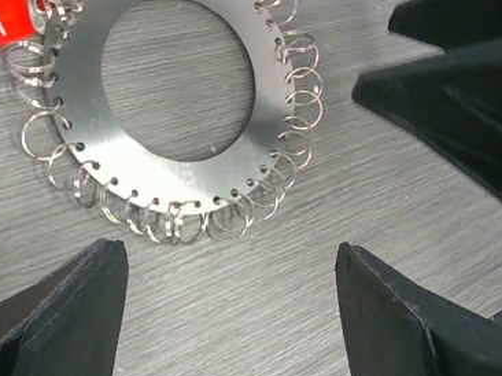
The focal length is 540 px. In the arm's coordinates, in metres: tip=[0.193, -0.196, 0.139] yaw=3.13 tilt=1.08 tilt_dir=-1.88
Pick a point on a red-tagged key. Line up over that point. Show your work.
Red-tagged key: at (8, 15)
Going straight down, the gripper lands at: (106, 256)
Gap right in the image: about -0.049 m
Gap up in the image: about 0.107 m
Image right, in the arm's axes = (cos(yaw), sin(yaw)) = (cos(3.13), sin(3.13)) = (-1.000, 0.012)
Image up, in the arm's axes = (-sin(yaw), cos(yaw)) = (-0.012, -1.000)
Move = gap right * image right + gap up * image up = -0.049 * (-1.000, 0.012) + 0.107 * (-0.012, -1.000) = (0.048, -0.108) m
Goal = tip + move = (0.193, -0.196) + (0.048, -0.108) = (0.241, -0.304) m
Distance to move = sqrt(0.048^2 + (-0.108)^2) = 0.118 m
Lined up before moving (within 0.02 m)? 0.118 >= 0.02, so no
